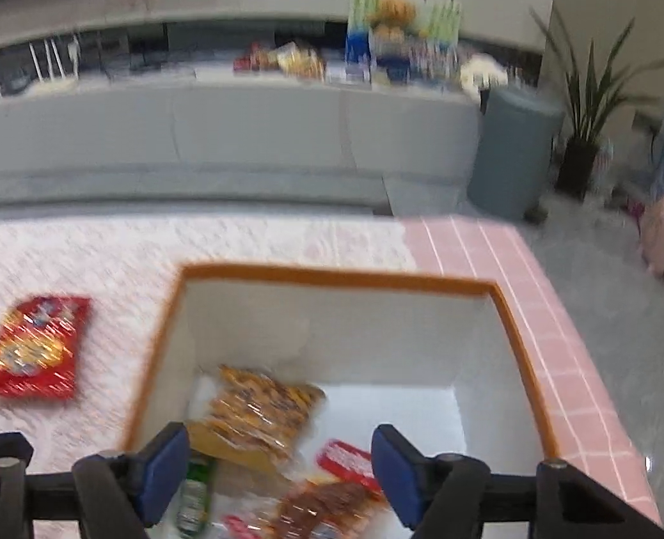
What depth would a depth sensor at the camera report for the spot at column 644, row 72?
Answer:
It's 1.53 m away.
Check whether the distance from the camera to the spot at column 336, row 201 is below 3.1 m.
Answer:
Yes
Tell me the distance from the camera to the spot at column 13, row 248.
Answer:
It's about 0.49 m away.
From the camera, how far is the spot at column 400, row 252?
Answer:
The depth is 0.53 m.
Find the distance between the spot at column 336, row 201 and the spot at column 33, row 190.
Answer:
Just about 1.06 m.
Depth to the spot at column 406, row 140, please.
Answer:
1.52 m.
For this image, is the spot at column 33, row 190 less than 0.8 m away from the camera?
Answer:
No
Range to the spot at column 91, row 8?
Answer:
1.41 m from the camera.
